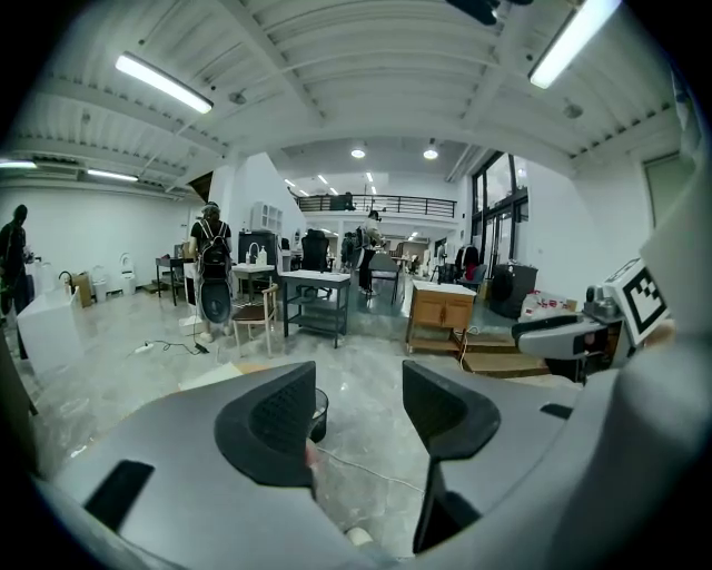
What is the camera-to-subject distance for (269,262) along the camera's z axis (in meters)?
2.60

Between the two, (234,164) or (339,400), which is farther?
(234,164)

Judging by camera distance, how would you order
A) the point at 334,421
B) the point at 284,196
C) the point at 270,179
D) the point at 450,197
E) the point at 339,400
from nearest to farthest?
the point at 334,421, the point at 339,400, the point at 270,179, the point at 284,196, the point at 450,197

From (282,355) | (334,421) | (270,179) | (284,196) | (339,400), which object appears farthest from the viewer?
(284,196)

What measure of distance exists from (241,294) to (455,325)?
3113mm

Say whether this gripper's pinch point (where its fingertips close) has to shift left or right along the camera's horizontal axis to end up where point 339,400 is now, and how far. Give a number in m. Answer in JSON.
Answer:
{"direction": "left", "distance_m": 0.154}

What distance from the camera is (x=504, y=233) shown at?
3785 mm

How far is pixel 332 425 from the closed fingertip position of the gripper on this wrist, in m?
1.12

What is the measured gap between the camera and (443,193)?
529.6 centimetres

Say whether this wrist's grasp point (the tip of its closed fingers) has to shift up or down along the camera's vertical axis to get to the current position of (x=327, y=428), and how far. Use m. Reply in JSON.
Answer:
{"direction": "down", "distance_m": 0.828}

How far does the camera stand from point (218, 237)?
143.6cm

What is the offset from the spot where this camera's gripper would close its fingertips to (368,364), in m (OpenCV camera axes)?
(0.075, 0.735, 1.414)

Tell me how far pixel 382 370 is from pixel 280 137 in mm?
3244

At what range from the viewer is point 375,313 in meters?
2.15

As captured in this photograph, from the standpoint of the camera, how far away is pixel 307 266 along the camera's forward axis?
295.7 cm

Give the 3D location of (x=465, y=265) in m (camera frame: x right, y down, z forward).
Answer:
(3.592, -0.601, 5.160)

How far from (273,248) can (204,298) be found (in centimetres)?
144.9

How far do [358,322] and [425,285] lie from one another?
958 millimetres

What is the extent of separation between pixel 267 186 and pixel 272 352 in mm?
4274

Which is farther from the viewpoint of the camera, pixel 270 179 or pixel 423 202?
pixel 423 202

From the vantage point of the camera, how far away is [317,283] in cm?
169.3

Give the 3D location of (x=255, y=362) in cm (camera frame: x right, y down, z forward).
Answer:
(-97.9, 74.2, 133.3)

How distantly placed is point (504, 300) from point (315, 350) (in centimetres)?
292.0

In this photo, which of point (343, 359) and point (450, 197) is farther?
point (450, 197)

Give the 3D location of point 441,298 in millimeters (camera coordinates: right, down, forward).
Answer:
(779, 153, 1520)

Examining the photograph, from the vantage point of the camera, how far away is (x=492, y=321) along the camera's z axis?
2.00 metres

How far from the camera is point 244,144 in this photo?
1.94m
